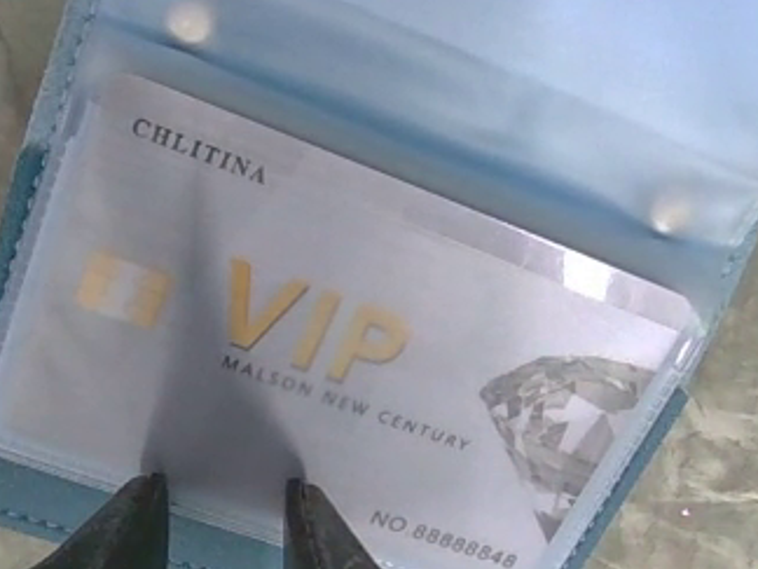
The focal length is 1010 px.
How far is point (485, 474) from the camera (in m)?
0.152
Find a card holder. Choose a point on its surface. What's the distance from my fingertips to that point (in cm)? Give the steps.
Where the fingertips would meet: pixel (225, 502), depth: about 14.9 cm
Card holder: pixel (457, 43), depth: about 13.3 cm
Ahead = object depth - fingertip depth = 13.3 - 14.9 = -1.6 cm
Right of the fingertips: about 3.1 cm
Down from the fingertips: about -6.2 cm
Distance = sqrt(ahead^2 + right^2 + down^2) = sqrt((-1.6)^2 + 3.1^2 + (-6.2)^2) = 7.1 cm
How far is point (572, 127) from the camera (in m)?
0.138
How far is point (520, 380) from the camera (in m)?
0.146
